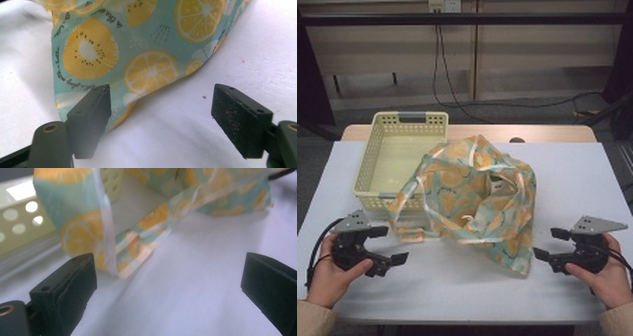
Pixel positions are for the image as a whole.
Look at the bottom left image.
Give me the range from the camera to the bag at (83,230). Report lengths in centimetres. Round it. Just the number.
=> 12
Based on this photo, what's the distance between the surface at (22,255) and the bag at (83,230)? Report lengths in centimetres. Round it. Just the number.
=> 8
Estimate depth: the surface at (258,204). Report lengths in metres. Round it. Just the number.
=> 0.26
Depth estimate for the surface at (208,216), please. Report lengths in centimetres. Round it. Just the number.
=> 24
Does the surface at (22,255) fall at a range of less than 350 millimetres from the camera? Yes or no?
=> yes
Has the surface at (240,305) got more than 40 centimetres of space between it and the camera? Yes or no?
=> no
